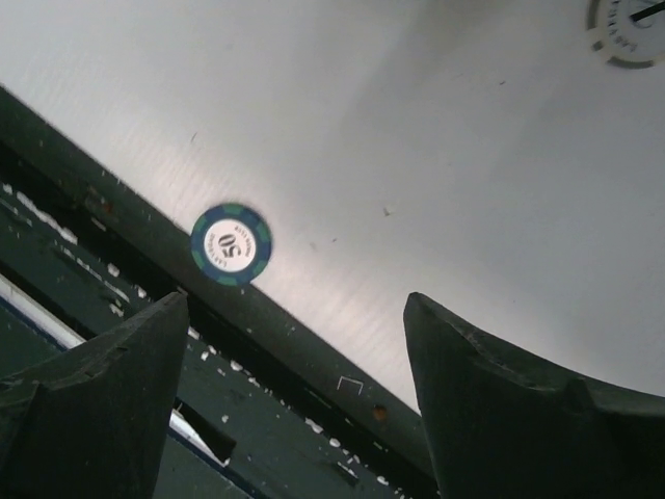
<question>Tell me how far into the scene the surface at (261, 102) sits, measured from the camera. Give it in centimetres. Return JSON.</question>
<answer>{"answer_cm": 19.8}</answer>
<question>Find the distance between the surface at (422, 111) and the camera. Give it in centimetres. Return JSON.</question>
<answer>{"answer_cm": 19.4}</answer>
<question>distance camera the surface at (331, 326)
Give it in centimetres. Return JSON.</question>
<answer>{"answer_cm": 22.5}</answer>
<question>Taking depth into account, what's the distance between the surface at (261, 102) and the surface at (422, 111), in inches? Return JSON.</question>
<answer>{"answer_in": 2.8}</answer>
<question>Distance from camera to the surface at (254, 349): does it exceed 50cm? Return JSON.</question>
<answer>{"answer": false}</answer>
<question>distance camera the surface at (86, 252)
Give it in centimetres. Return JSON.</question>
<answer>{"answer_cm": 22.4}</answer>
